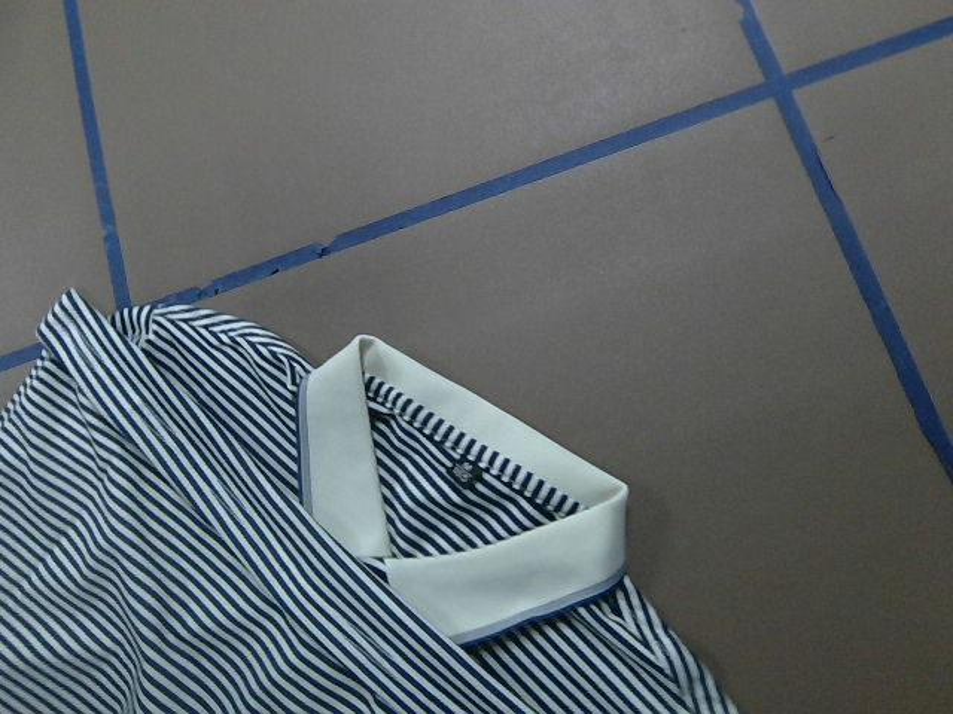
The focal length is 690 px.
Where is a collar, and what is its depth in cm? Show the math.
Position in the image: (474, 594)
Edges: (299, 418), (595, 596)
Apparent span = √((595 − 299)² + (596 − 418)²) = 345 px
Actual span ≈ 17.5 cm
Distance from the camera = focal length × actual span ÷ apparent span = 690 × 17.5 ÷ 345 = 35.0 cm
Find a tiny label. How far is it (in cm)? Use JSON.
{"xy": [465, 472], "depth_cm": 34.6}
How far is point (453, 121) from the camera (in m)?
0.399
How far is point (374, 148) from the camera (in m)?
0.404
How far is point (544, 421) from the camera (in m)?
0.355
